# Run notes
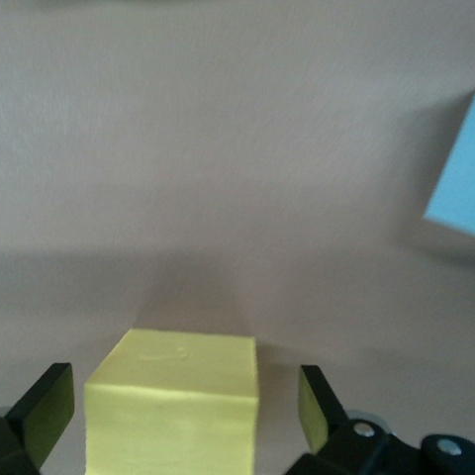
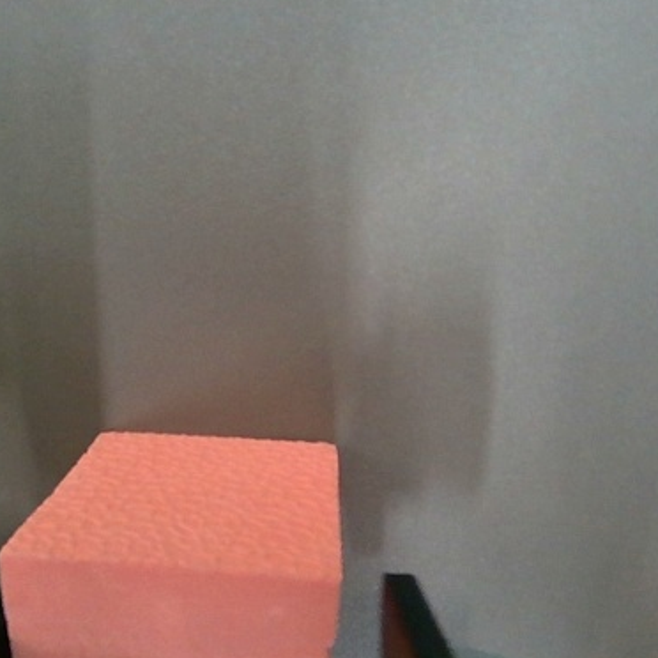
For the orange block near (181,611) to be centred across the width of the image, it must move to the right.
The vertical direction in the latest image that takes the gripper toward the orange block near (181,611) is up.
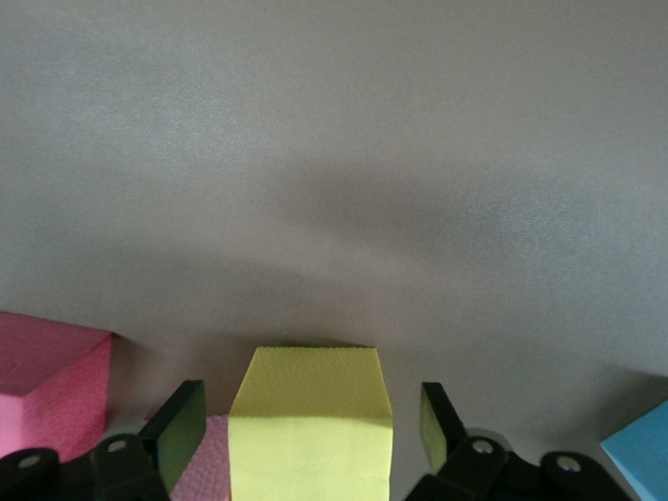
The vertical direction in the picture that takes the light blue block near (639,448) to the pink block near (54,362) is up.
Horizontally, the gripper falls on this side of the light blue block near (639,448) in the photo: left
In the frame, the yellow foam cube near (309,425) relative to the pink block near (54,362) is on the right.
